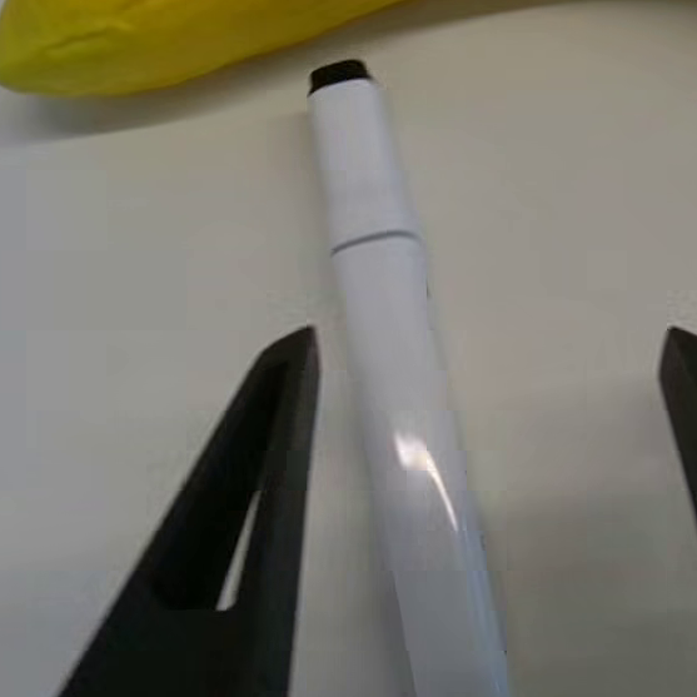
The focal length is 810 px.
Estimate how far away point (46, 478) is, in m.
0.160
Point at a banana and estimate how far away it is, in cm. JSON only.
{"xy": [140, 6], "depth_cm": 14.6}
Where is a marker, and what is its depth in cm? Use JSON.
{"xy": [423, 507], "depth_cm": 13.9}
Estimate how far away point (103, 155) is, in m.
0.172
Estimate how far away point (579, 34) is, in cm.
16.7
